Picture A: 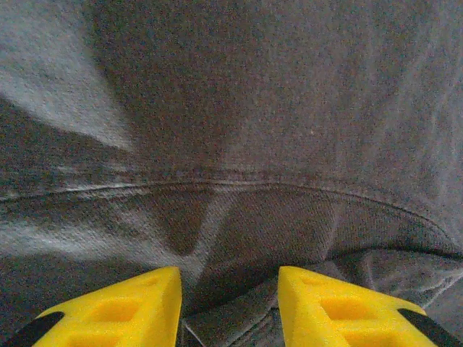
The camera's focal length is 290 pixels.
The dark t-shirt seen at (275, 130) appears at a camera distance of 8.5 centimetres.
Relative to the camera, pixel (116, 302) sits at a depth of 7.0 centimetres.
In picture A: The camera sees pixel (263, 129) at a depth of 8.4 centimetres.
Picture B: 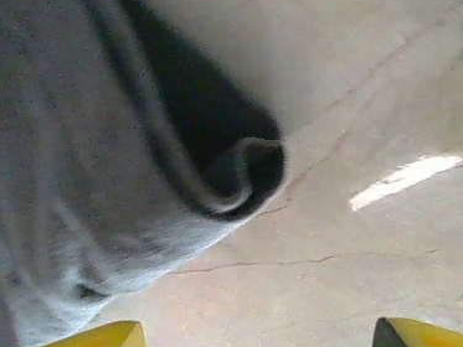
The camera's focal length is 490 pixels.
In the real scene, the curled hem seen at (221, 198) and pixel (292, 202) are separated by 3.7 centimetres, point to point.
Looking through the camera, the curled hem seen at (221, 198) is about 9.2 centimetres away.
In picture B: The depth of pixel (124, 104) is 9.4 centimetres.
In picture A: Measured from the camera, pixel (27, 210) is 7.5 centimetres away.
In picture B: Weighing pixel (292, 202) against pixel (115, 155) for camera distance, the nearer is pixel (115, 155).
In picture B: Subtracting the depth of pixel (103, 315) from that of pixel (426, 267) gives -9.6 centimetres.
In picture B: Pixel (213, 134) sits 11.9 centimetres from the camera.
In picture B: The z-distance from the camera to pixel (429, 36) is 8.3 centimetres.
